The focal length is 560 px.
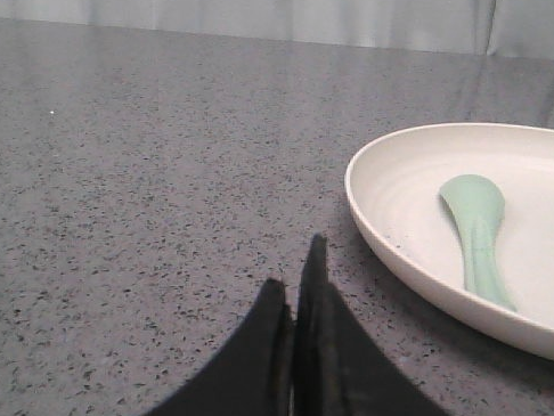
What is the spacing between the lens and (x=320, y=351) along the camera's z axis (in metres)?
0.09

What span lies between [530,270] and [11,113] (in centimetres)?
38.3

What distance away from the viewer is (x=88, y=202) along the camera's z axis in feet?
1.05

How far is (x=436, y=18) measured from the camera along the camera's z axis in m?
0.72

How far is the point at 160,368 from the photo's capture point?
0.21 meters

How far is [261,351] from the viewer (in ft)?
0.29

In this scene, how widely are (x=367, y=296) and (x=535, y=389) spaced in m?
0.08

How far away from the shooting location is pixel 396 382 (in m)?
0.08

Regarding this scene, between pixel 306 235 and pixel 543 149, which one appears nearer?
pixel 306 235

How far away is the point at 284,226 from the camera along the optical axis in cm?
30.5

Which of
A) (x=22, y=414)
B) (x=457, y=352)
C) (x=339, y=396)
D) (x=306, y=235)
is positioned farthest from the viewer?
(x=306, y=235)

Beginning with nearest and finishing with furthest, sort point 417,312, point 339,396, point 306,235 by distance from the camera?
point 339,396
point 417,312
point 306,235

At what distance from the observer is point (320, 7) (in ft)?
2.38

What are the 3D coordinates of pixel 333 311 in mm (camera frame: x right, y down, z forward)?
(10, 19, 102)

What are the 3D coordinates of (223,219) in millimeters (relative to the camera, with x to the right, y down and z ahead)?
(-29, 6, 308)

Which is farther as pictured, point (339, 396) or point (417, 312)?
point (417, 312)

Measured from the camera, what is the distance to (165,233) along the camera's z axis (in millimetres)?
294

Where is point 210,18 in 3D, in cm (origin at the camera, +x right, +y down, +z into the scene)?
(-8.7, -24.9, 73.7)

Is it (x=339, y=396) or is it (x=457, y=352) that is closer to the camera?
(x=339, y=396)

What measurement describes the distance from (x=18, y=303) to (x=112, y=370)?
61 mm

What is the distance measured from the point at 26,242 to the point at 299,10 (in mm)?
546

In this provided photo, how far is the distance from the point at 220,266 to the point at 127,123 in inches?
8.18
